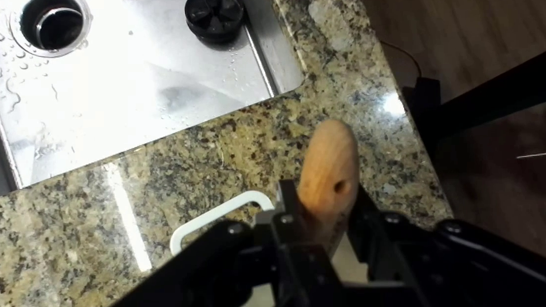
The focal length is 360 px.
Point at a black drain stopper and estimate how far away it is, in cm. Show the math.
Location: (213, 9)
Opposite edges: (186, 18), (243, 18)
Span in the image = 243 − 186 = 57 px
Actual span ≈ 8.1 cm
Distance = focal length × actual span ÷ span in the image = 360 × 8.1 ÷ 57 = 51.2 cm
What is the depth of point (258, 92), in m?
0.539
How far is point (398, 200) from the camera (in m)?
0.374
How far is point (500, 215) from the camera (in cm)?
126.2
